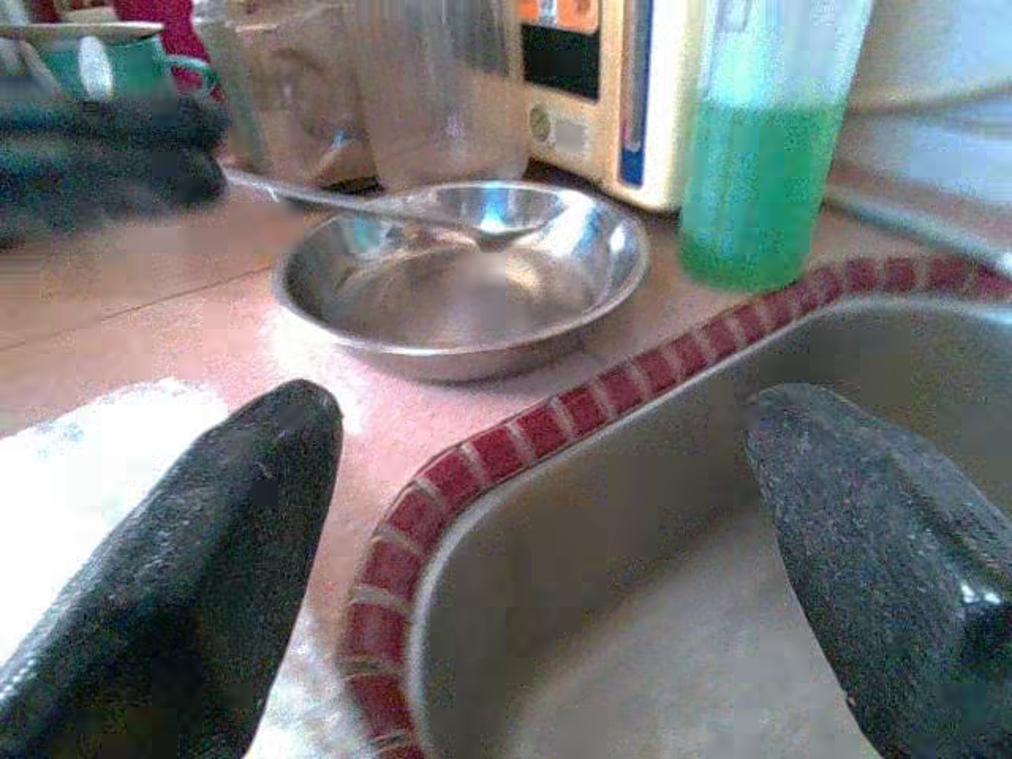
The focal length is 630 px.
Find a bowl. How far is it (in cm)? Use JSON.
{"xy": [434, 307], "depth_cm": 29.7}
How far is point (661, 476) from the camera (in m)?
0.283
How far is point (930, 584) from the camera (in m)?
0.060
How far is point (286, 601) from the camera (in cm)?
7.6
